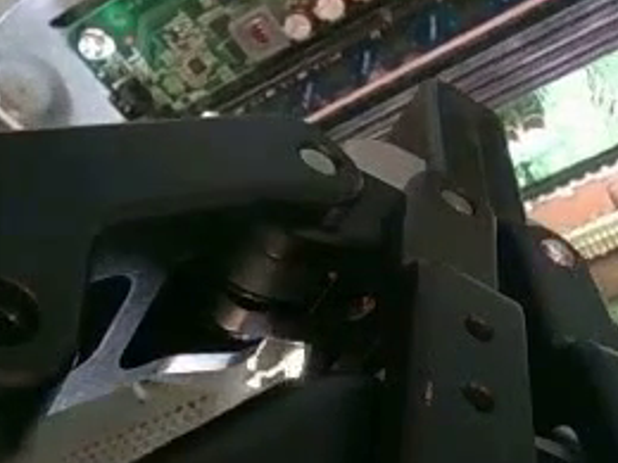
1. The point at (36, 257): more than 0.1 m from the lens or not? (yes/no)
No
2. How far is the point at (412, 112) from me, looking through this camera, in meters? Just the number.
0.148
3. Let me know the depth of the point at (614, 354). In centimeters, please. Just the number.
9.6
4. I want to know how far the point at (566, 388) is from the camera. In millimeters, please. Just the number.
96
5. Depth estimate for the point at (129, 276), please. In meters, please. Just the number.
0.096
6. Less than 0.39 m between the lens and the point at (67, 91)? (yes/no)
Yes
